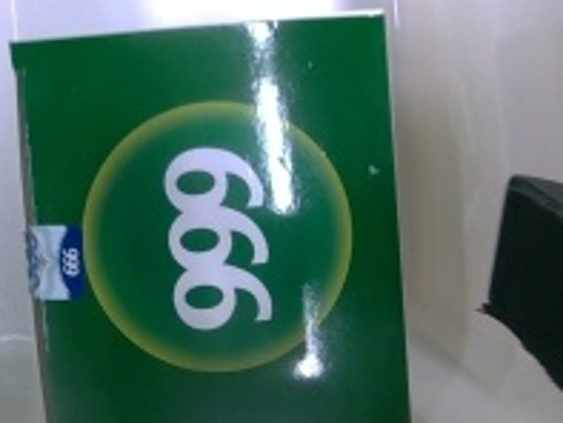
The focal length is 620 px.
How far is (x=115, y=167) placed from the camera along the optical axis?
12.1 centimetres

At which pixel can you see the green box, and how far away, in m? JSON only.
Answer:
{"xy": [218, 241], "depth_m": 0.125}

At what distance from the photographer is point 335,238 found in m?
0.13

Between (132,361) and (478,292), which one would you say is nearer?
(132,361)

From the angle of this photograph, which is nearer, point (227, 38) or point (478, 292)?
point (227, 38)

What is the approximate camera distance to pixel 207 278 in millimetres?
126

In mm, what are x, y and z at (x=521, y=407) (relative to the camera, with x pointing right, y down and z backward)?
(76, 63, -221)

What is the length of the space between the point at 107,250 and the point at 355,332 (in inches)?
2.08

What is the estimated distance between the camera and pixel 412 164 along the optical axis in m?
0.21

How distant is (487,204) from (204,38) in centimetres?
12.6

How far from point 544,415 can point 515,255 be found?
145 mm

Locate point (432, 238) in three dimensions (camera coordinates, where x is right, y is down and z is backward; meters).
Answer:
(0.048, 0.008, -0.212)

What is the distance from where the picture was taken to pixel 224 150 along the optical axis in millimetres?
124

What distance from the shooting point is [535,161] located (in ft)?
0.70

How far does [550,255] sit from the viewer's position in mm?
92

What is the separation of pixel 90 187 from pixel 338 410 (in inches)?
2.66

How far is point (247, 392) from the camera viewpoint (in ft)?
0.42

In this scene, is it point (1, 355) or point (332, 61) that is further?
point (1, 355)
